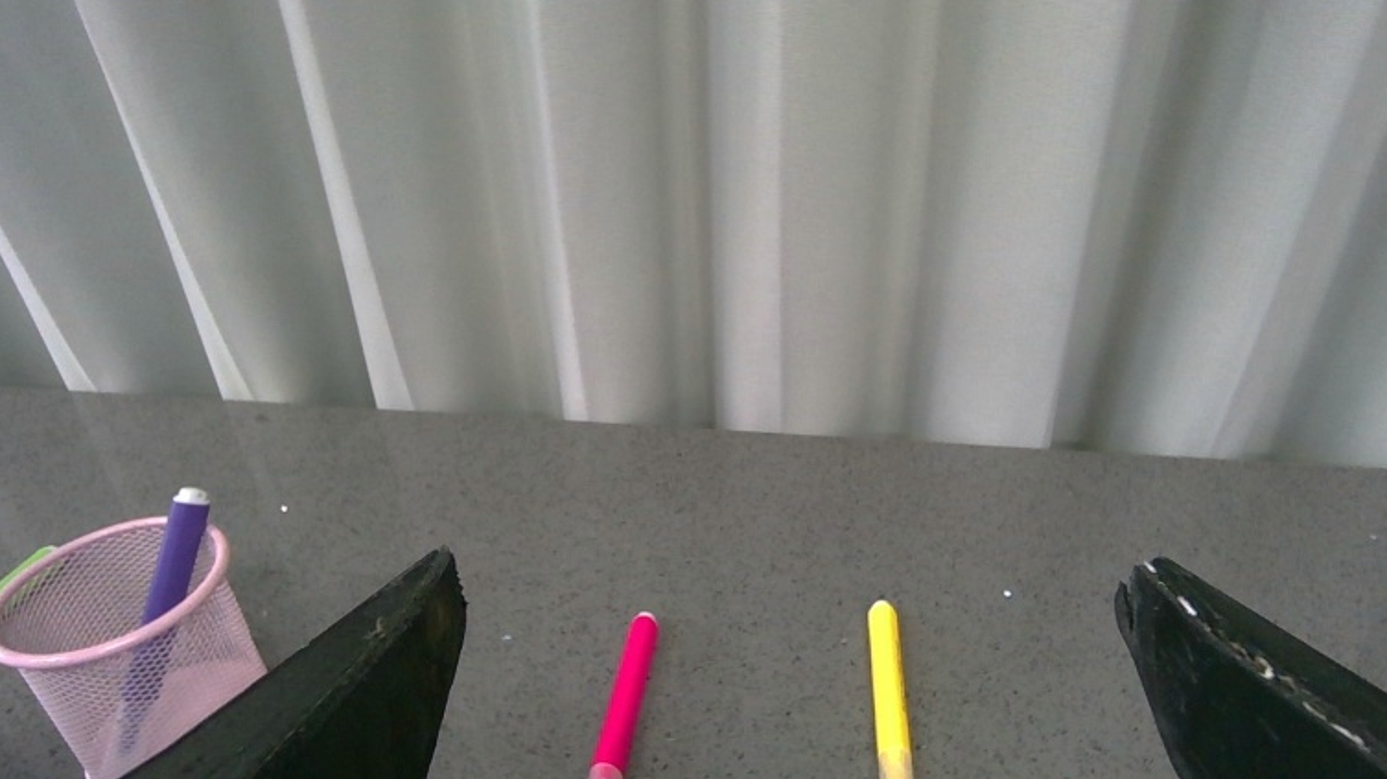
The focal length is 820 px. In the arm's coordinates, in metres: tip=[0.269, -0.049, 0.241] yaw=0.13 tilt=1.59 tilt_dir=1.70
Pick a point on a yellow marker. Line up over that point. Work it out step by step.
Yellow marker: pixel (896, 776)
Going straight down, the gripper lands: below the image
Offset right in the image ≈ 0.066 m
Offset up in the image ≈ 0.189 m
Image right, in the arm's axes = (cos(yaw), sin(yaw)) = (cos(0.13), sin(0.13)) = (0.992, 0.130)
Image up, in the arm's axes = (-sin(yaw), cos(yaw)) = (-0.130, 0.992)
Move = offset right × image right + offset up × image up = 0.066 × (0.992, 0.130) + 0.189 × (-0.130, 0.992) = (0.041, 0.196) m
New position = tip + move = (0.269, -0.049) + (0.041, 0.196) = (0.310, 0.147) m
Length of the move = √(0.041² + 0.196²) = 0.200 m
Already lined up (within 0.02 m)? 0.200 ≥ 0.02, so no
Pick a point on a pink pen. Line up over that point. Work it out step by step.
Pink pen: pixel (614, 743)
Going straight down, the gripper lands: below the image
Offset right in the image ≈ -0.073 m
Offset up in the image ≈ 0.203 m
Image right, in the arm's axes = (cos(yaw), sin(yaw)) = (cos(0.13), sin(0.13)) = (0.992, 0.130)
Image up, in the arm's axes = (-sin(yaw), cos(yaw)) = (-0.130, 0.992)
Move = offset right × image right + offset up × image up = -0.073 × (0.992, 0.130) + 0.203 × (-0.130, 0.992) = (-0.099, 0.192) m
New position = tip + move = (0.269, -0.049) + (-0.099, 0.192) = (0.170, 0.143) m
Length of the move = √((-0.099)² + 0.192²) = 0.216 m
Already lined up (within 0.02 m)? 0.216 ≥ 0.02, so no
